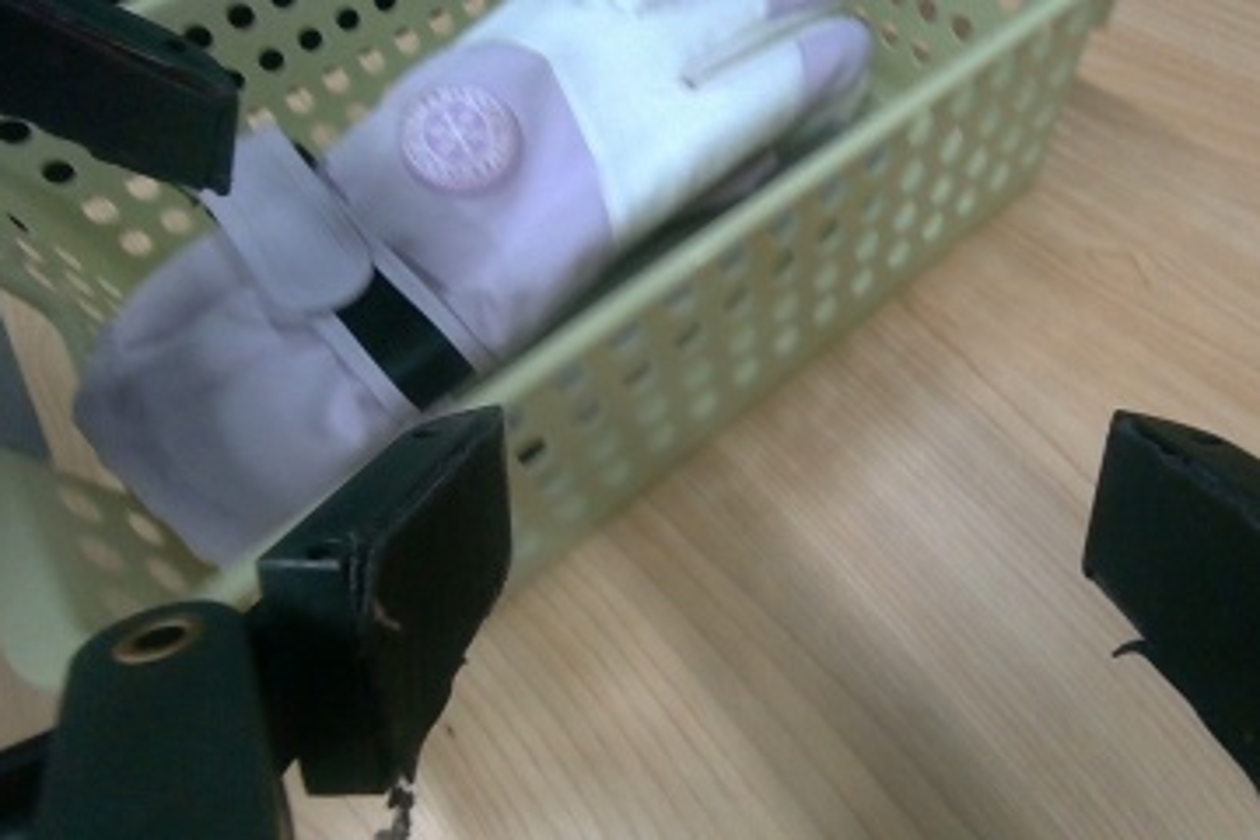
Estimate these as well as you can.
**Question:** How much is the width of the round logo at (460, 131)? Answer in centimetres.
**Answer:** 3.0 centimetres or so.

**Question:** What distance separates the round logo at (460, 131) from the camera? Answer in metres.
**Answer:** About 0.197 metres.

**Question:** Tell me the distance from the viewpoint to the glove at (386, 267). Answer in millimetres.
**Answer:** 184 millimetres from the camera.

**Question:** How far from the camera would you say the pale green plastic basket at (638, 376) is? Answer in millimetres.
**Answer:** The depth is 172 millimetres.

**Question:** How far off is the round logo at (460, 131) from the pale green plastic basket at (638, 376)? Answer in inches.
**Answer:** ~3.4 inches

